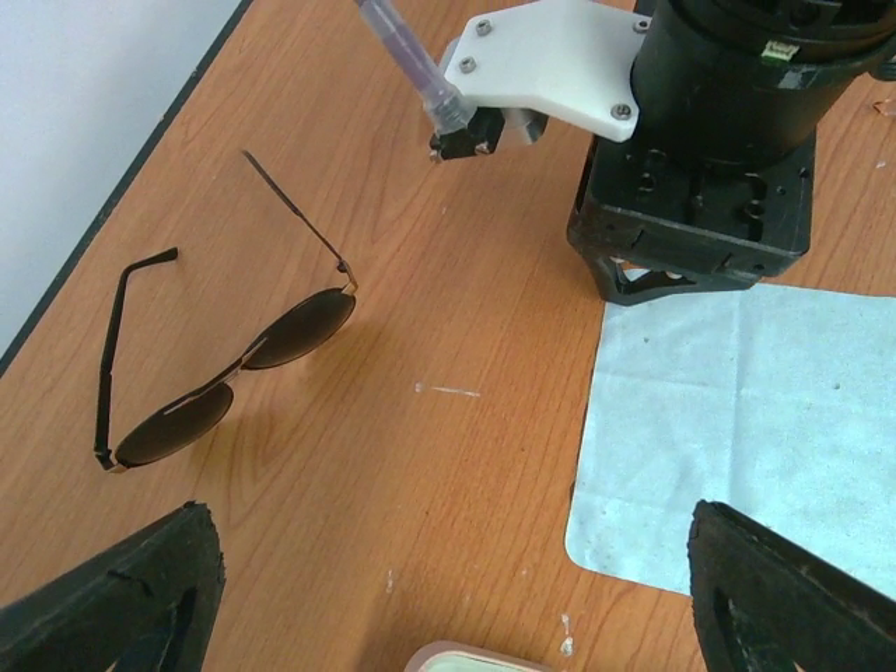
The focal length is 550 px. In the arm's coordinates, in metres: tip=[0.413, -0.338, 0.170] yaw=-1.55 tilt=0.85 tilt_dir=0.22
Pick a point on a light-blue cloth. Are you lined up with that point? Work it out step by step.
Light-blue cloth: at (748, 399)
Where the gripper would land, going straight down: (530, 555)
Offset right in the image ~ 0.097 m
Offset up in the image ~ 0.063 m
Image right, in the arm's axes = (cos(yaw), sin(yaw)) = (cos(-1.55), sin(-1.55)) = (0.021, -1.000)
Image up, in the arm's axes = (-sin(yaw), cos(yaw)) = (1.000, 0.021)
Move = offset right * image right + offset up * image up = 0.097 * (0.021, -1.000) + 0.063 * (1.000, 0.021) = (0.065, -0.096) m
New position = tip + move = (0.413, -0.338) + (0.065, -0.096) = (0.478, -0.434) m
Distance to move = sqrt(0.065**2 + (-0.096)**2) = 0.116 m
Lined up (within 0.02 m)? 0.116 >= 0.02, so no
